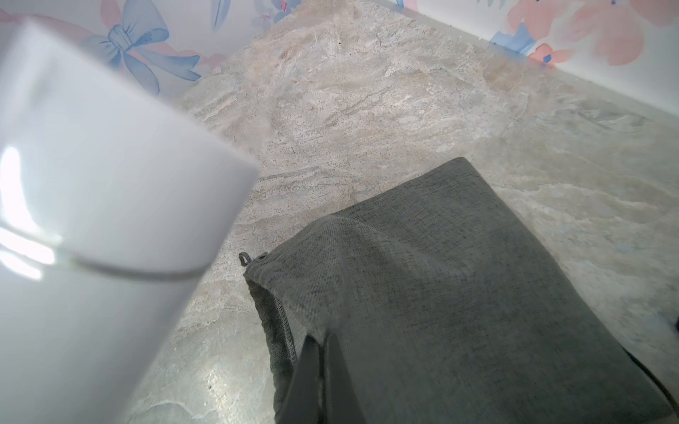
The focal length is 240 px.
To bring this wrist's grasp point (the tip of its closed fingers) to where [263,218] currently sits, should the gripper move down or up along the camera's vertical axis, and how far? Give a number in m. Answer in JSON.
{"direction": "up", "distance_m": 0.045}

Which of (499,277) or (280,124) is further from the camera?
(280,124)

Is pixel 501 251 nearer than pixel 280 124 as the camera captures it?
Yes

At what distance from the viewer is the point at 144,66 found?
0.407 meters

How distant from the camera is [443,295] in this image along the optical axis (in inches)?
7.40

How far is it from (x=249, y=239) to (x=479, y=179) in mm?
235

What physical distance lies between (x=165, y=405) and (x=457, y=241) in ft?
0.914

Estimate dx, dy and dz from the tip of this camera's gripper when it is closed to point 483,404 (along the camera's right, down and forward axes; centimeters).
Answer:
(10.8, 7.1, 6.6)

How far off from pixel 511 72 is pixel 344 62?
204 millimetres

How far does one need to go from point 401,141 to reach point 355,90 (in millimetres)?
98

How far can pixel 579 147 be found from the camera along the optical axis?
226 millimetres

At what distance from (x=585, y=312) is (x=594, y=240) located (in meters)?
0.057

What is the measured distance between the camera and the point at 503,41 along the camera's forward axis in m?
0.299

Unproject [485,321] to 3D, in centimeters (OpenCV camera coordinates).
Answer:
(12.3, 7.8, 18.1)

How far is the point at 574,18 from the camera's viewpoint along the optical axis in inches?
9.56

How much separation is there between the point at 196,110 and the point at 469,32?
1.302ft

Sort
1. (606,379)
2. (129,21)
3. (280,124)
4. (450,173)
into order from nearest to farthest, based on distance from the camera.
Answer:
(606,379)
(450,173)
(280,124)
(129,21)

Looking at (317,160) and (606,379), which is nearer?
(606,379)

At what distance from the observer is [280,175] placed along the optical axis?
0.273 meters

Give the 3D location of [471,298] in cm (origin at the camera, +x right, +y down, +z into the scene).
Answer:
(11.6, 6.4, 18.7)

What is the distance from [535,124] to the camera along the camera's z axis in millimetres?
243

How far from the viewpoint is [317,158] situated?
274mm

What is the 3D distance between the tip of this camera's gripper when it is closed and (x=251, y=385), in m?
0.141

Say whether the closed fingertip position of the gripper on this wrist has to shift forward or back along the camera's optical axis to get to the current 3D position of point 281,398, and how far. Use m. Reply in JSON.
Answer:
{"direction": "forward", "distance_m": 0.078}

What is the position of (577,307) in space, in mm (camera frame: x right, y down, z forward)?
(187, 66, 176)

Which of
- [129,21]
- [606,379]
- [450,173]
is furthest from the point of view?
[129,21]

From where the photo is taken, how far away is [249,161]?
287mm
